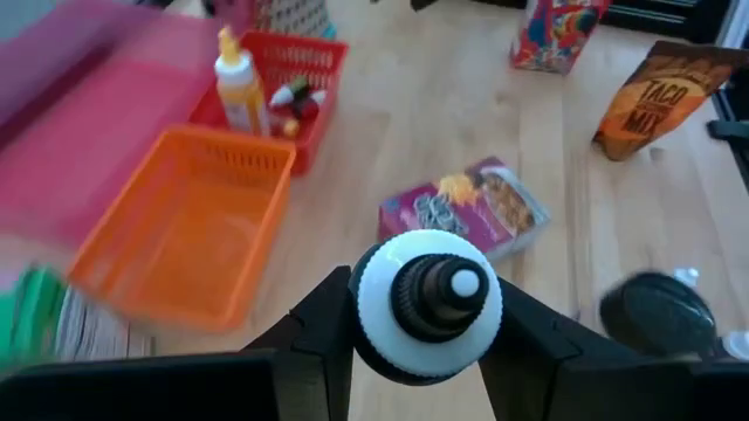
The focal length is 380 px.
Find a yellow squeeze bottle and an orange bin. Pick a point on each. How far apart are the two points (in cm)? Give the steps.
Yellow squeeze bottle: at (238, 85), depth ≈ 29.7 cm
Orange bin: at (170, 263), depth ≈ 30.1 cm
Difference across the image ≈ 15.1 cm
Depth difference = 30.1 - 29.7 = 0.4 cm
Straight-line distance = √(difference across the image² + depth difference²) = √(15.1² + 0.4²) = 15.1 cm
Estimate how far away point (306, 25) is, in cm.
44.2
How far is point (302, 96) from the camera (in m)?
0.410
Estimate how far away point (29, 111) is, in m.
0.373
